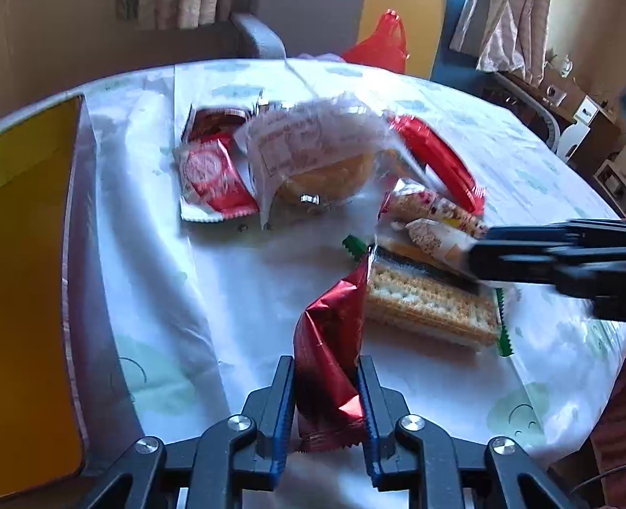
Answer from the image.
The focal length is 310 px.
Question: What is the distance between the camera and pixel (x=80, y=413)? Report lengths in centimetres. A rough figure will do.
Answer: It's roughly 6 centimetres from the lens.

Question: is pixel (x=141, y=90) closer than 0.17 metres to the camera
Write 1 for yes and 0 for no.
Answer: 0

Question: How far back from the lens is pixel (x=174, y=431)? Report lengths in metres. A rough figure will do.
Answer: 0.11 metres from the camera.

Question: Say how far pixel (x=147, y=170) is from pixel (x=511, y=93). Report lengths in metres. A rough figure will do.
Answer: About 1.68 metres apart.

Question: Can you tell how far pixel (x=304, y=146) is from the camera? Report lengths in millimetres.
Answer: 170 millimetres, roughly.

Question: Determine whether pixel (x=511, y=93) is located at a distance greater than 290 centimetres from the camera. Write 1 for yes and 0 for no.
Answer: 0

